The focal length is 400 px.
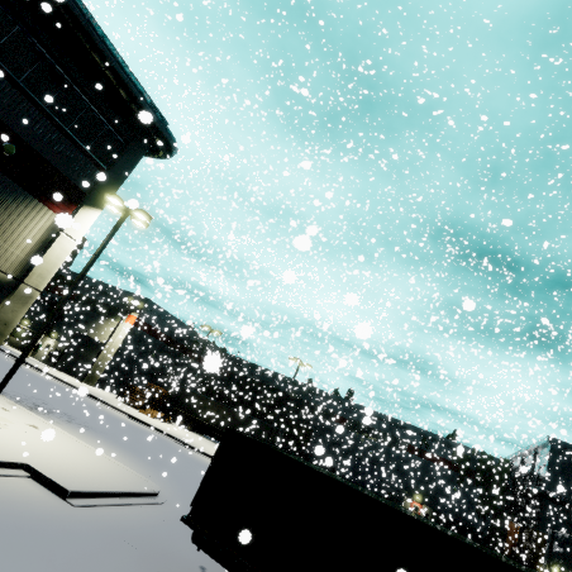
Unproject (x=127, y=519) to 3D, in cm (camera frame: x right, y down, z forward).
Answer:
(-472, 708, 1362)

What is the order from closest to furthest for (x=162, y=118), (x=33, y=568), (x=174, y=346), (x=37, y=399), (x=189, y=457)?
(x=33, y=568) < (x=162, y=118) < (x=37, y=399) < (x=189, y=457) < (x=174, y=346)

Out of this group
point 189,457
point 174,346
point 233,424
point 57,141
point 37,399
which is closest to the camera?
point 57,141

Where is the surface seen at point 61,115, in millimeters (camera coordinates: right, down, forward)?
(-8979, -7007, 17248)

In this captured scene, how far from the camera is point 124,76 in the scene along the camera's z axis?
17.4 meters

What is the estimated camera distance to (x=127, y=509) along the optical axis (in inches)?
572

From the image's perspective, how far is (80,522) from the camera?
12.0 meters

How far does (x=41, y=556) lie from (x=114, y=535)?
278cm

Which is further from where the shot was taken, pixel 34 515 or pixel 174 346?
pixel 174 346

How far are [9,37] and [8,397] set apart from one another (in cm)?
1812

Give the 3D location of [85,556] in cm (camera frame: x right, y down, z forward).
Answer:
(-446, 610, 1031)

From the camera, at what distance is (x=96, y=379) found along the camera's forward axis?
48.0m

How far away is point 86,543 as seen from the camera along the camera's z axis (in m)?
11.0

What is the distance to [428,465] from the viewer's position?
53.0m

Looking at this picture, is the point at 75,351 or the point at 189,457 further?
the point at 75,351

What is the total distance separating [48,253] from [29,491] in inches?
371

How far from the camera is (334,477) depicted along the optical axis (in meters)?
9.44

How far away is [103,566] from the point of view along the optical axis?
10.1 meters

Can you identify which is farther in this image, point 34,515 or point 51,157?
point 51,157

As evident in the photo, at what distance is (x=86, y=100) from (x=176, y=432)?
30.0 m

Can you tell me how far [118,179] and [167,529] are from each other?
14.7m

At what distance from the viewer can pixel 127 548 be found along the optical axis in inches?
456

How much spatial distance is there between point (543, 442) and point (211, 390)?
44.0 meters
